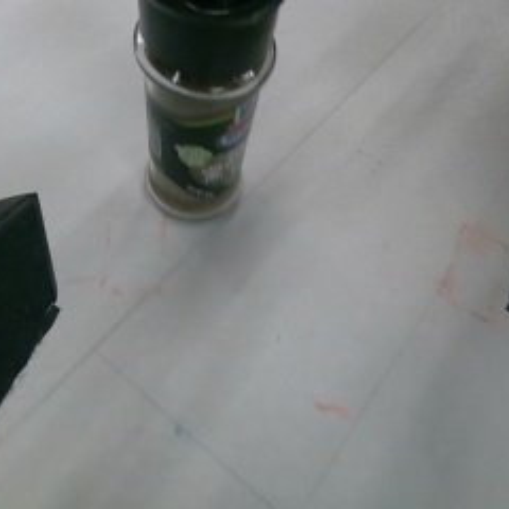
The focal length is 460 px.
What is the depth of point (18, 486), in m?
0.146
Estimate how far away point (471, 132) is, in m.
0.248
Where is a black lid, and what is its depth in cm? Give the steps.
Pixel: (208, 37)
Opposite edges: (145, 39), (272, 39)
Size in the image = 272 - 145 = 127 px
Physical size ≈ 3.4 cm
Depth = focal length · physical size / size in the image = 460 · 3.4 / 127 = 12.3 cm
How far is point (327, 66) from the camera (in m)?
0.251
